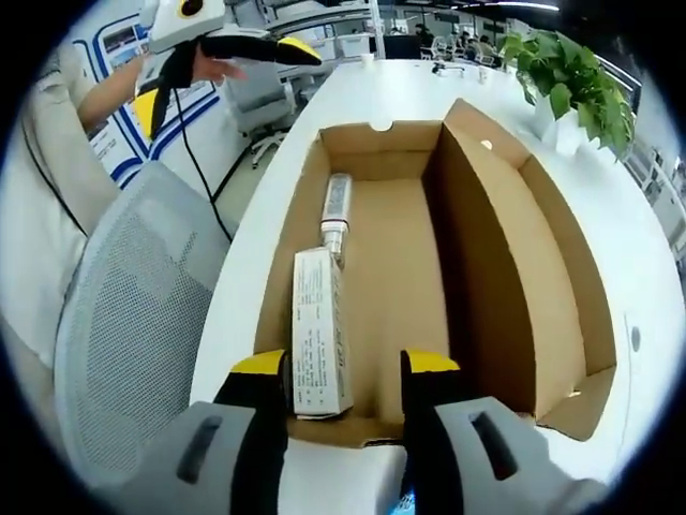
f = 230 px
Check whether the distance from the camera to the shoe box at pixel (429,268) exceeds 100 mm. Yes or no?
Yes.

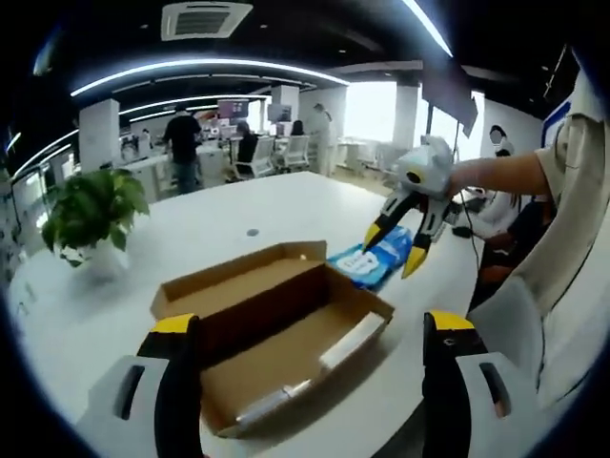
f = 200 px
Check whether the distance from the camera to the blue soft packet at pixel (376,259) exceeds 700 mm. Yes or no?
No.

